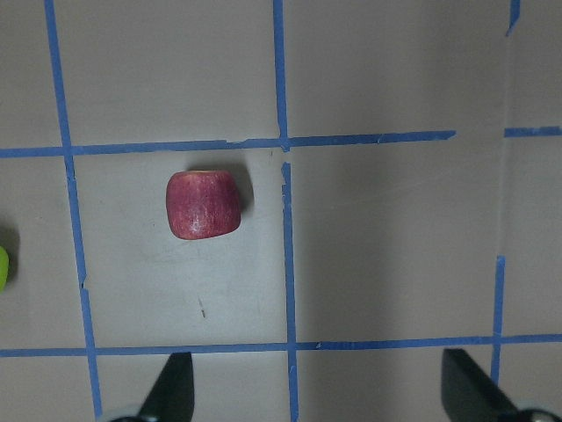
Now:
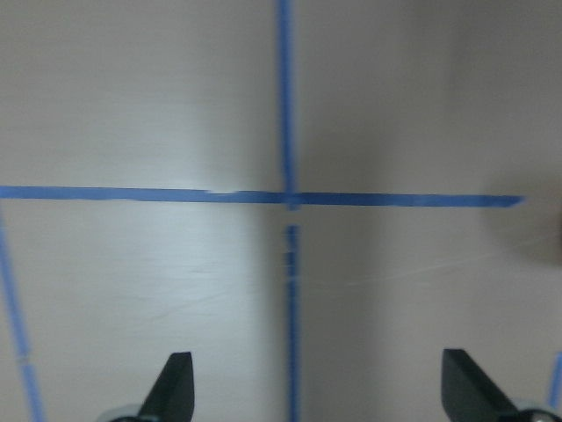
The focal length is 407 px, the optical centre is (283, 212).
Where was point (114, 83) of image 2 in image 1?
[157, 66]
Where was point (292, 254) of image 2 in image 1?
[286, 186]
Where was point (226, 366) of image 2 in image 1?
[243, 282]
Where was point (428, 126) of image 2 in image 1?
[379, 82]
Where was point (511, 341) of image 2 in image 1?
[465, 249]
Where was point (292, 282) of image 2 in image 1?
[287, 208]
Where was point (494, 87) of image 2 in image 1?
[424, 51]
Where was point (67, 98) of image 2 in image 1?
[124, 79]
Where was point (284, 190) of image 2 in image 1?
[279, 136]
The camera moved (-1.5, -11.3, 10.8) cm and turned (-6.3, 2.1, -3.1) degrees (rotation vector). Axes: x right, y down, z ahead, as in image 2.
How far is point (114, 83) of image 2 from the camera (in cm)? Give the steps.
In image 1: (157, 66)
Lens distortion: small
With the camera's turn undone = (157, 66) rotated by (6.3, -2.1, 3.1) degrees = (144, 3)
Parallax in y = 3 − 83 = -80 px
Pixels from centre = 3 − 212 = -209 px
Depth = (focal length × move down − pixels from centre × move ahead) / parallax = (407 × (-11.3) − (-209) × 10.8) / (-80) = (-4599.1 − (-2257.2)) / (-80) = -2341.9 / (-80) = 29.3 cm
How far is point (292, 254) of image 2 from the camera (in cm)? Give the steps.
In image 1: (286, 186)
Lens distortion: small
With the camera's turn undone = (286, 186) rotated by (6.3, -2.1, 3.1) degrees = (274, 140)
Parallax in y = 140 − 254 = -114 px
Pixels from centre = 140 − 212 = -72 px
Depth = (focal length × move down − pixels from centre × move ahead) / parallax = (407 × (-11.3) − (-72) × 10.8) / (-114) = (-4599.1 − (-777.6)) / (-114) = -3821.5 / (-114) = 33.5 cm
